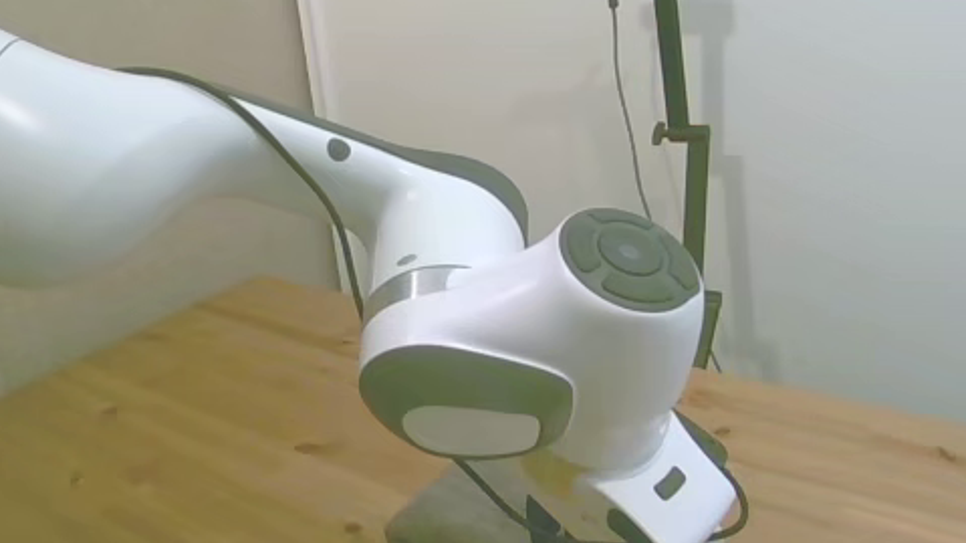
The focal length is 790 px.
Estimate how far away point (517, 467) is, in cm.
55.3
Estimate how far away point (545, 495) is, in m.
0.54
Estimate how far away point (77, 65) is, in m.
0.36
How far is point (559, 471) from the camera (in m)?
0.46
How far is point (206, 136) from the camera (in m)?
0.39
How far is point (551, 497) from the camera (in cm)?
53.4
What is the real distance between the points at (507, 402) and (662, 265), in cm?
9.9
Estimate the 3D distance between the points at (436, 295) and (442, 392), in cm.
4.9
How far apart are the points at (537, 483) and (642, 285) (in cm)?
23.5
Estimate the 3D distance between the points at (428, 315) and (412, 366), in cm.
2.6
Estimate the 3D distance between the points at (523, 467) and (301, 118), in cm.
29.0
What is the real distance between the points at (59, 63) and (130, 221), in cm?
7.7
